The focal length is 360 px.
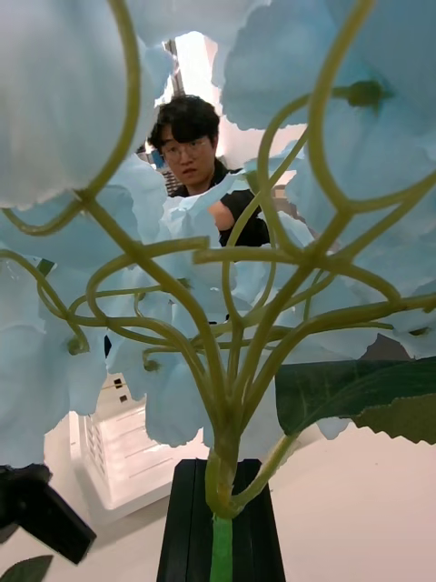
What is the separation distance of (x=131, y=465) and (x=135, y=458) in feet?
0.048

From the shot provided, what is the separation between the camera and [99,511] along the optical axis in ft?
1.608

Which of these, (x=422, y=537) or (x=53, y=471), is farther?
(x=53, y=471)

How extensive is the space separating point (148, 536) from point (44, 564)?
0.464ft

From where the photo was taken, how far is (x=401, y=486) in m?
0.486

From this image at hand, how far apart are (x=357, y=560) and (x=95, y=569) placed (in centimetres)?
32.8

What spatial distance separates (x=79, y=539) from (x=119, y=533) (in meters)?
0.270

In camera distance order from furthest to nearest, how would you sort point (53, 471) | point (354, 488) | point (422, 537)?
point (53, 471) > point (354, 488) > point (422, 537)

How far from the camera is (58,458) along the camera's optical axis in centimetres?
65.7

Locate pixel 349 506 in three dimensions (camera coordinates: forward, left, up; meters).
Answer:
(0.474, -0.182, -0.288)

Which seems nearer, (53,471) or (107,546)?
(107,546)

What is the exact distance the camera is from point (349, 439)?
0.576 metres

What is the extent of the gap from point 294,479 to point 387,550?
0.141 metres

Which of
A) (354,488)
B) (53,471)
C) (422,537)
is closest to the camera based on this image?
(422,537)

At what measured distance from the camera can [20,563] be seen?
0.473 m

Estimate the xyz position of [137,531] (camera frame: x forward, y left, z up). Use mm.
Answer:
(497, 106, -337)

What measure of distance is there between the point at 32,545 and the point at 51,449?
194 mm

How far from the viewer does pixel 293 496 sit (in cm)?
50.2

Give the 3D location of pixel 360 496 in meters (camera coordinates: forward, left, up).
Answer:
(0.484, -0.201, -0.280)

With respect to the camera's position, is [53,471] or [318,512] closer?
[318,512]

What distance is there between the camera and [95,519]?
20.68 inches

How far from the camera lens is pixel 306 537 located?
0.448m

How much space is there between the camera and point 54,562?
47.8cm
